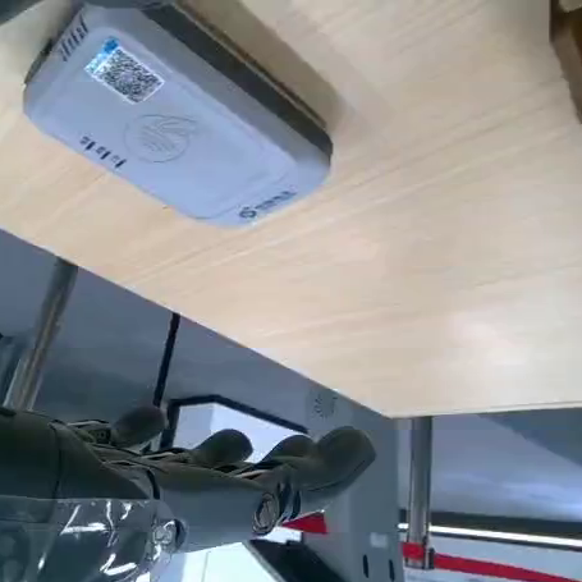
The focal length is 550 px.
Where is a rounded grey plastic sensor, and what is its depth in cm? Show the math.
Location: (150, 96)
Endpoints: (57, 39), (312, 189)
Size in the image = √((312 - 57)² + (189 - 39)²) = 296 px
True size ≈ 12.2 cm
Distance = focal length · true size / size in the image = 550 · 12.2 / 296 = 22.7 cm
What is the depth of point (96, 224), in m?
0.373
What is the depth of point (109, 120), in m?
0.232
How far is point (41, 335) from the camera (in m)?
1.403
